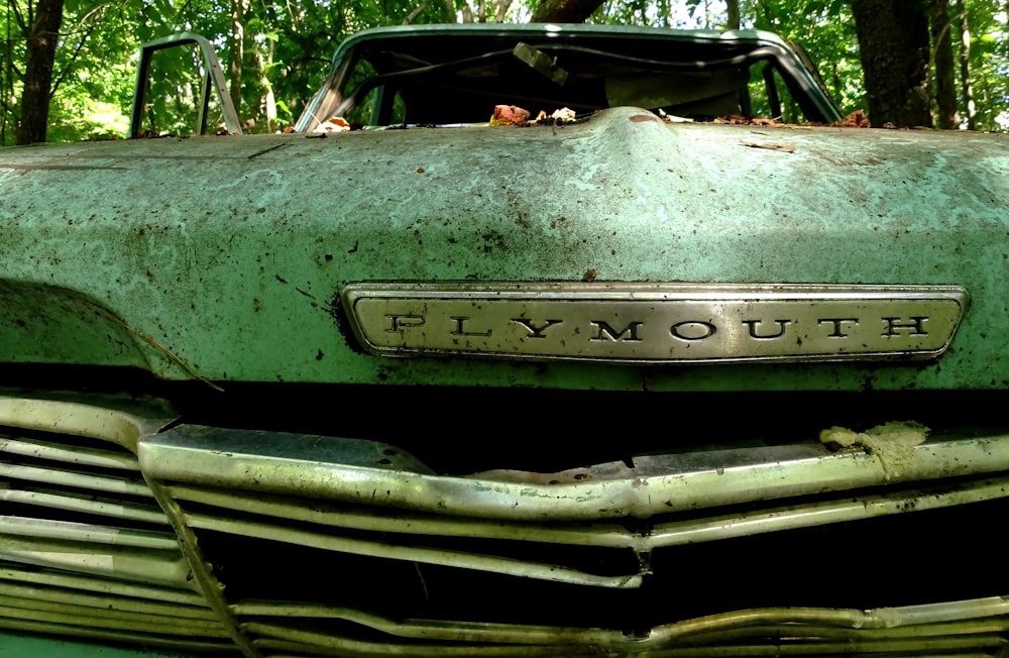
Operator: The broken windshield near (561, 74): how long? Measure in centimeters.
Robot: 130.0 centimeters
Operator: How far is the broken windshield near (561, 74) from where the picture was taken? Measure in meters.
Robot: 2.331 meters
